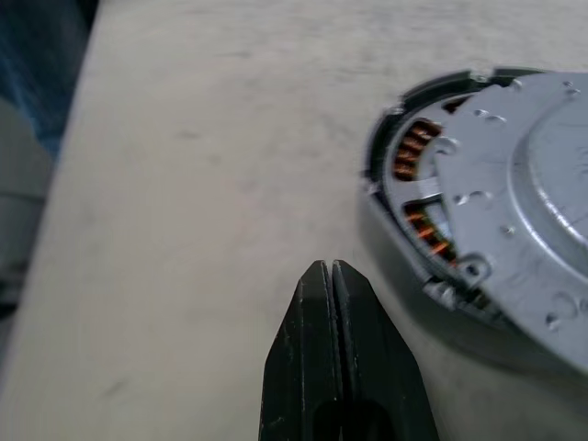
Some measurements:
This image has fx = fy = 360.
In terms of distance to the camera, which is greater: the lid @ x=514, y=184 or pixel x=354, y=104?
The farther one is pixel x=354, y=104.

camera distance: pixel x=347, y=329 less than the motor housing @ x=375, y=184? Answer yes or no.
yes

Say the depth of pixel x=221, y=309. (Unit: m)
The depth is 0.10 metres.

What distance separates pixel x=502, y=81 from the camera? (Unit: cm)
I'd estimate 11 centimetres.

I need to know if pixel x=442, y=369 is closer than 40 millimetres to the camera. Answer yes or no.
no

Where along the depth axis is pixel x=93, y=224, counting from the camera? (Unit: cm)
Approximately 11 centimetres.

